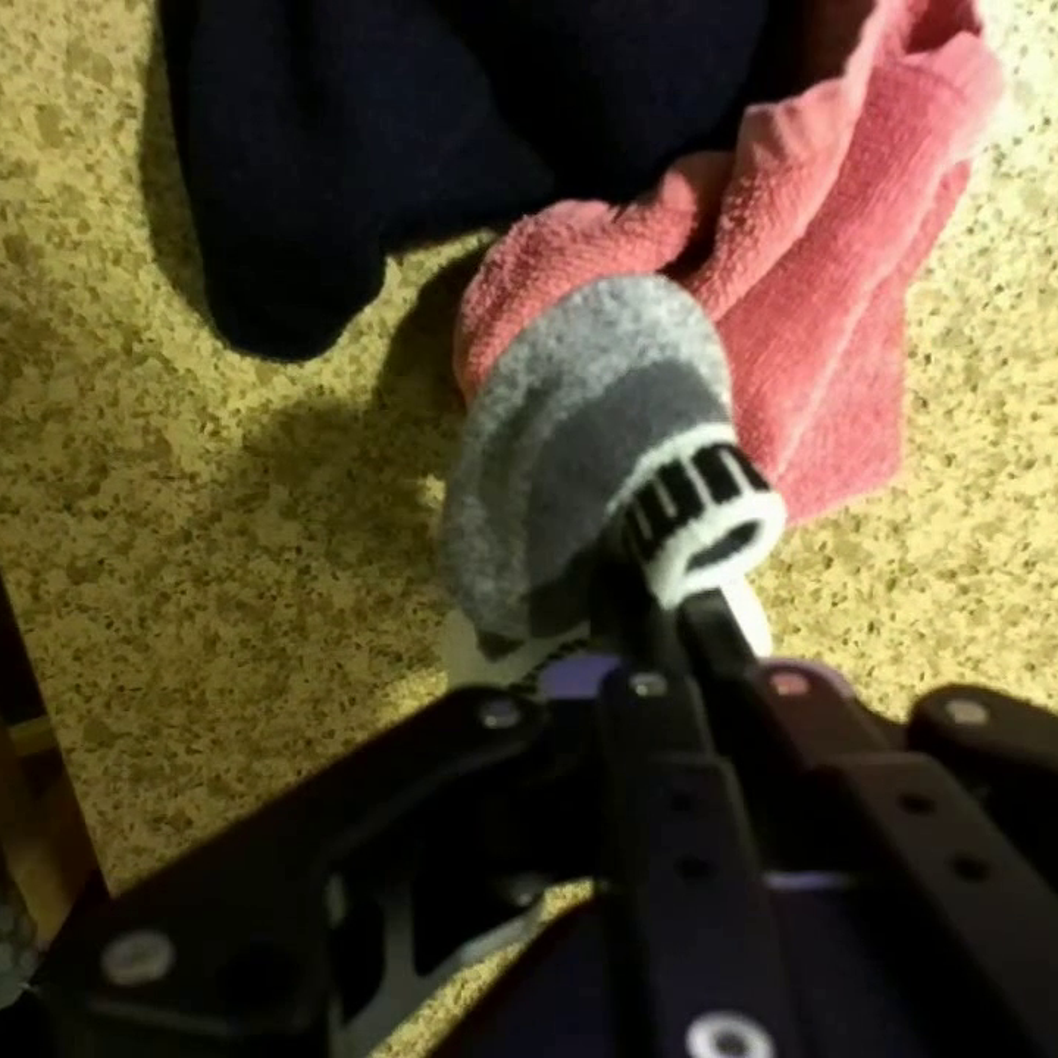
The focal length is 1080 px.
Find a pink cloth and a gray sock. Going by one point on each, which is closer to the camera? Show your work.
Pink cloth: pixel (791, 225), depth ≈ 23.4 cm
Gray sock: pixel (601, 450), depth ≈ 15.7 cm
Depths: 15.7 < 23.4
Closer to the camera: gray sock
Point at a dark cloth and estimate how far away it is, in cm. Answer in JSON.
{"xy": [385, 119], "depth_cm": 24.3}
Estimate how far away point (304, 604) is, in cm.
33.5
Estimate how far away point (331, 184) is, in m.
0.252
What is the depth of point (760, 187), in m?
0.226
